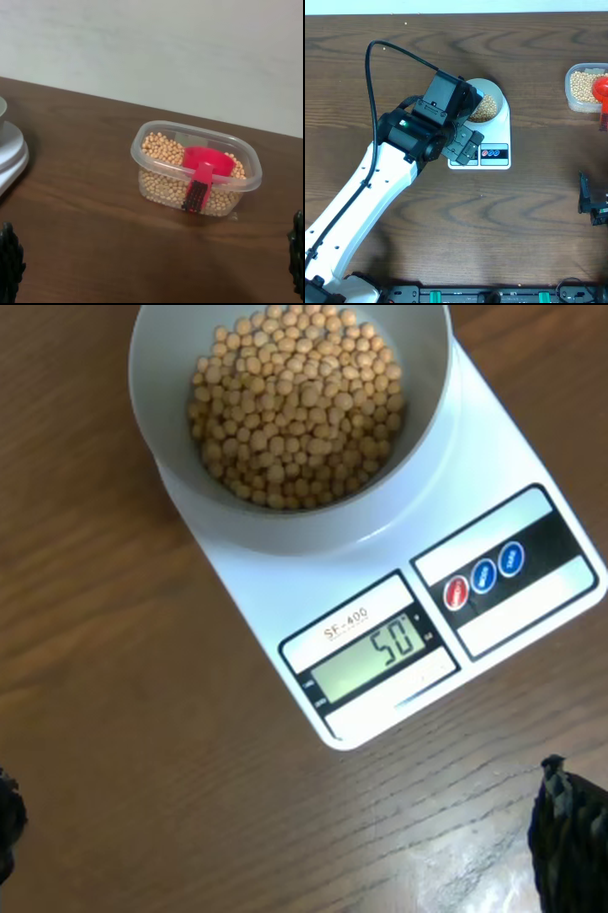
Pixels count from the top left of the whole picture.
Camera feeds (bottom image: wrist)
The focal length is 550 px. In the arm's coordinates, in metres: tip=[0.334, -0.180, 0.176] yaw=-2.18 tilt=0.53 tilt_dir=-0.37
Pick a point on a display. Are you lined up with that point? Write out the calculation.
Display: at (374, 650)
Going straight down, the gripper lands at: (323, 702)
Gap right in the picture ≈ 0.023 m
Gap up in the picture ≈ 0.025 m
Picture right, in the arm's axes = (cos(yaw), sin(yaw)) = (cos(-2.18), sin(-2.18)) = (-0.572, -0.820)
Picture up, in the arm's axes = (-sin(yaw), cos(yaw)) = (0.820, -0.572)
Move = gap right × picture right + gap up × picture up = 0.023 × (-0.572, -0.820) + 0.025 × (0.820, -0.572) = (0.007, -0.033) m
Target = tip + move = (0.334, -0.180) + (0.007, -0.033) = (0.341, -0.213) m
Distance to move = √(0.007² + (-0.033)²) = 0.034 m
Lined up (within 0.02 m)? 0.034 ≥ 0.02, so no
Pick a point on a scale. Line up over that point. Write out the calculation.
Scale: at (284, 591)
Going straight down, the gripper lands at: (323, 702)
Gap right in the picture ≈ -0.018 m
Gap up in the picture ≈ 0.052 m
Picture right, in the arm's axes = (cos(yaw), sin(yaw)) = (cos(-2.18), sin(-2.18)) = (-0.572, -0.820)
Picture up, in the arm's axes = (-sin(yaw), cos(yaw)) = (0.820, -0.572)
Move = gap right × picture right + gap up × picture up = -0.018 × (-0.572, -0.820) + 0.052 × (0.820, -0.572) = (0.053, -0.015) m
Target = tip + move = (0.334, -0.180) + (0.053, -0.015) = (0.387, -0.195) m
Distance to move = √(0.053² + (-0.015)²) = 0.055 m
Lined up to begin with (within 0.02 m)? 0.055 ≥ 0.02, so no
